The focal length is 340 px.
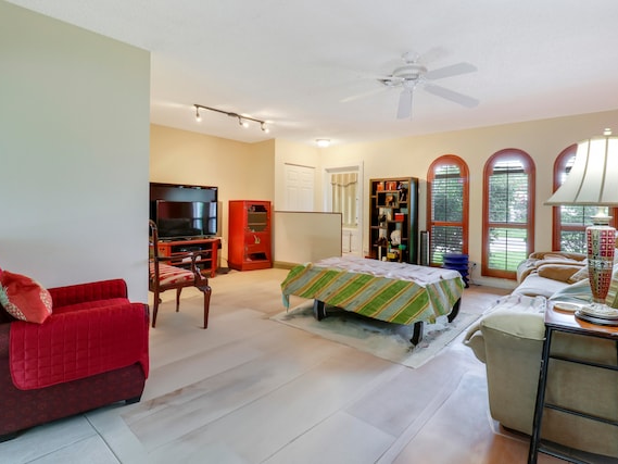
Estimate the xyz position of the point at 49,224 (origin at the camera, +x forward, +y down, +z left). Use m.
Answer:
(2.66, -0.06, 1.96)

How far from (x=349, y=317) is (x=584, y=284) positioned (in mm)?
2213

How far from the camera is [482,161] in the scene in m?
5.46

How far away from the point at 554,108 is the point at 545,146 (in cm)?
67

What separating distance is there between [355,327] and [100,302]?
2.25 metres

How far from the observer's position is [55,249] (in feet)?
8.84

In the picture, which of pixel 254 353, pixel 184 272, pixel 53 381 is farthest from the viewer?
pixel 184 272

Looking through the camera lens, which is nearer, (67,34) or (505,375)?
(505,375)

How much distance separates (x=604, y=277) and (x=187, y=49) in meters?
3.40

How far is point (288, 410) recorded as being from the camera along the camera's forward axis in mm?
2086

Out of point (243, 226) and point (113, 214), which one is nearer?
point (113, 214)

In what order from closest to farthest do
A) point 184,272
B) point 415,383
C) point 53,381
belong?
point 53,381 < point 415,383 < point 184,272

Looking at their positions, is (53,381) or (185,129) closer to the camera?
(53,381)

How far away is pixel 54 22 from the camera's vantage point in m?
2.65

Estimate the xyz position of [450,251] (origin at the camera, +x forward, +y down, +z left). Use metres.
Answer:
(5.87, 0.34, -2.46)

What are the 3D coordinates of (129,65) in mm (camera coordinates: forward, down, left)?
(3021, -1436, 1544)

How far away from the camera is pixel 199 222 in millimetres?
6088

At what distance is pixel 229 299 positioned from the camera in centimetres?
459

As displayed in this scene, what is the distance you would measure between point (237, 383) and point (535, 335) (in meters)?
1.87

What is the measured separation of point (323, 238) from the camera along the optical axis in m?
6.05

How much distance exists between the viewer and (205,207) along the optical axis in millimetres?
6186

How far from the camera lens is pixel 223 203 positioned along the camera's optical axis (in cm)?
690

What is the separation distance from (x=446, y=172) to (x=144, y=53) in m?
4.76
